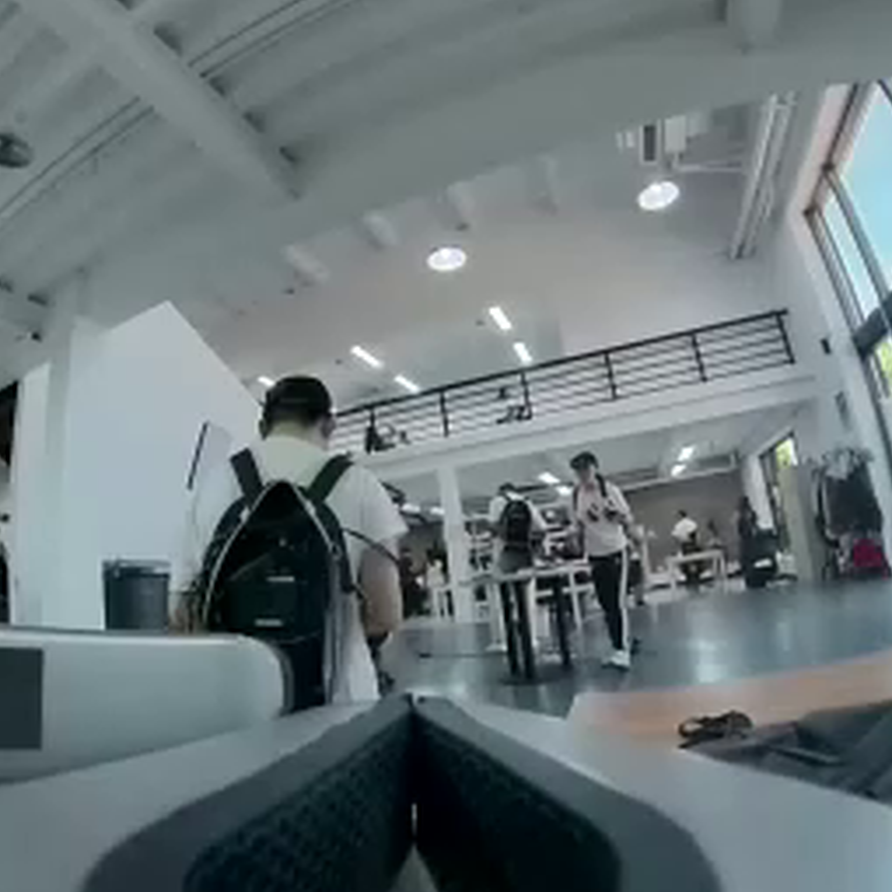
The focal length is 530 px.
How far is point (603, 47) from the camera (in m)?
1.651
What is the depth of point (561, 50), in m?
1.674
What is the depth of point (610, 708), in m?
1.260
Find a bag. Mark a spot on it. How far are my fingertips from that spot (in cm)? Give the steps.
Where the fingertips would meet: at (382, 696), depth ≈ 10.7 cm
Bag: at (278, 564), depth ≈ 98.3 cm
Ahead = object depth - fingertip depth = 98.3 - 10.7 = 87.6 cm
Right of the fingertips ≈ -25.6 cm
Down from the fingertips ≈ 17.1 cm
Distance = √(ahead² + right² + down²) = √(87.6² + (-25.6)² + 17.1²) = 92.9 cm
